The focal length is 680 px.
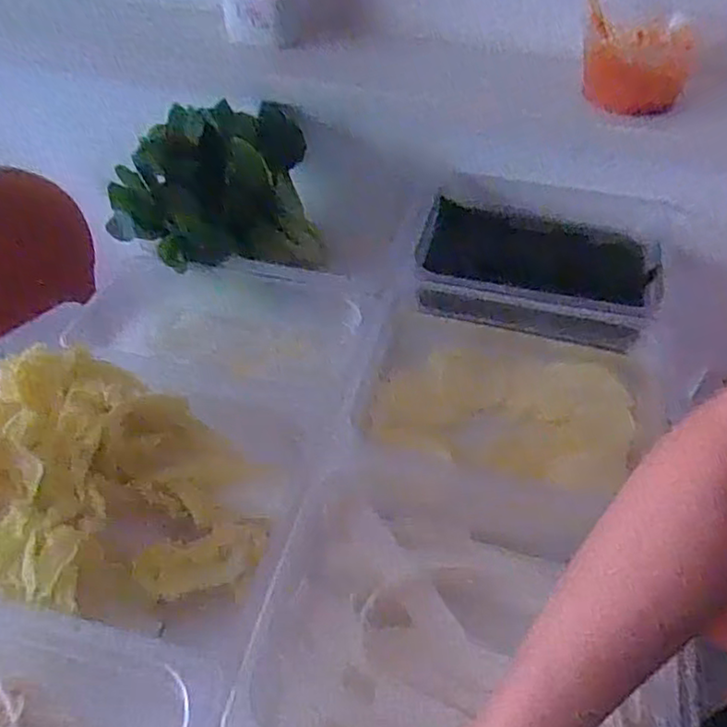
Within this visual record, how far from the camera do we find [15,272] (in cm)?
123.3

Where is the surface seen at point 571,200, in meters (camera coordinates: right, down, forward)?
(0.294, -0.230, 0.957)

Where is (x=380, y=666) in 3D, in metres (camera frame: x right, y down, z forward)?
(0.014, 0.246, 0.549)

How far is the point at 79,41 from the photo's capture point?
95.1 centimetres

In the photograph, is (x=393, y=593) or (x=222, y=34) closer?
(x=393, y=593)

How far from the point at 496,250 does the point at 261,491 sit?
21.27 inches

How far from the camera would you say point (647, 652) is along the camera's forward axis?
338 millimetres

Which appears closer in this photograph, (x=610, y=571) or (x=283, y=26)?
(x=610, y=571)

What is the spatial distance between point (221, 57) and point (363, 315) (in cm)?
46.3

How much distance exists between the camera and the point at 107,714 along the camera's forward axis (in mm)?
557

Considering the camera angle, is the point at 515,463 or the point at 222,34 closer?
the point at 515,463

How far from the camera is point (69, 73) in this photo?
0.97m

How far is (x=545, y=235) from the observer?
99.0 centimetres

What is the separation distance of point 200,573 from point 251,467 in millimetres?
111

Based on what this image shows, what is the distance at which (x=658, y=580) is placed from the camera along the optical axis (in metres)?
0.34

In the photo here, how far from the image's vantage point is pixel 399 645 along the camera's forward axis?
56.1 centimetres

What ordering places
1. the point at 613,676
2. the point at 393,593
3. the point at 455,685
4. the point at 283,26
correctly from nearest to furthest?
the point at 613,676
the point at 455,685
the point at 393,593
the point at 283,26

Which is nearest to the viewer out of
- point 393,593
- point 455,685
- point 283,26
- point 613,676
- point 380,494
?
point 613,676

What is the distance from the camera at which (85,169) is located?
108.9 cm

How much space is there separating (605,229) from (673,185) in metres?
0.10

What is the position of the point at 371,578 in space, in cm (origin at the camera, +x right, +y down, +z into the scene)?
(0.7, 19.0, 60.1)

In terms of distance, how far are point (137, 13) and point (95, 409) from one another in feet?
2.13

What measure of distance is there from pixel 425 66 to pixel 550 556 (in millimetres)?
829
